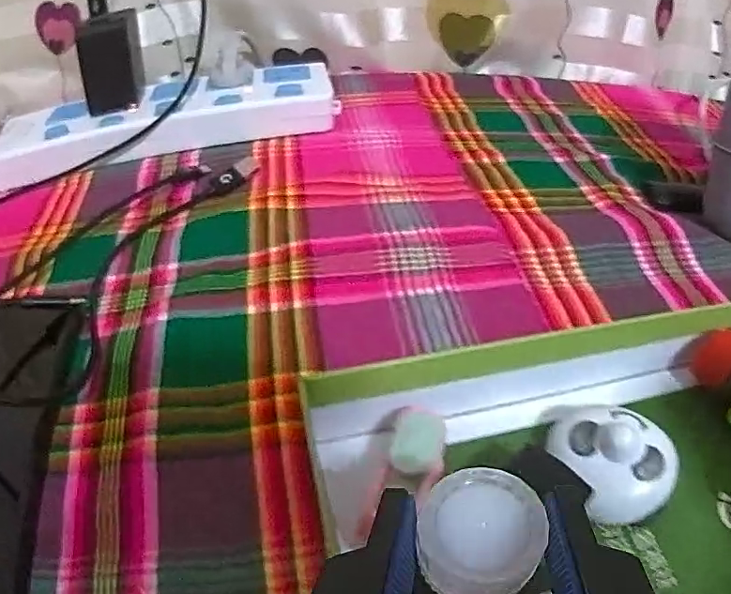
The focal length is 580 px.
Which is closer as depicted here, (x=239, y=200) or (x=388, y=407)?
(x=388, y=407)

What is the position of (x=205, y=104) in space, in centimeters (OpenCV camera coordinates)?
(-10.8, -12.6, 35.8)

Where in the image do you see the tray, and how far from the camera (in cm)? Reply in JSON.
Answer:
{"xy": [571, 366], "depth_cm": 19.6}

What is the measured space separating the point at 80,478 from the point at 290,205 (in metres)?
0.176

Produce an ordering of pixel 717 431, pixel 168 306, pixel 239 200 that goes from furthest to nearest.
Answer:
pixel 239 200 > pixel 168 306 > pixel 717 431

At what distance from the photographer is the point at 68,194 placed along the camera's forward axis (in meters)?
0.333

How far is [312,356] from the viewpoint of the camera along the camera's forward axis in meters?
0.226

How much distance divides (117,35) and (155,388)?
245 mm

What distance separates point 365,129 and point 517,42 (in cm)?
18.4

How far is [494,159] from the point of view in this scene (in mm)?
353

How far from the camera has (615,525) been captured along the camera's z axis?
0.546 ft

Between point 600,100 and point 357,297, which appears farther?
point 600,100

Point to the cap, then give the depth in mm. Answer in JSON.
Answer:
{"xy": [481, 549], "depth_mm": 102}

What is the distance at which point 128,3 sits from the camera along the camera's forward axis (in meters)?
0.383

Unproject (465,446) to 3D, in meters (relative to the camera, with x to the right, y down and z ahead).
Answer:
(0.034, 0.051, 0.193)

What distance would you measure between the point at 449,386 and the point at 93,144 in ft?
0.959

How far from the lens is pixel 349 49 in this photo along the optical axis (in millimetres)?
448

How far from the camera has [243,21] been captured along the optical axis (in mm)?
416

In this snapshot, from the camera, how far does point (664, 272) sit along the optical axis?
0.271m
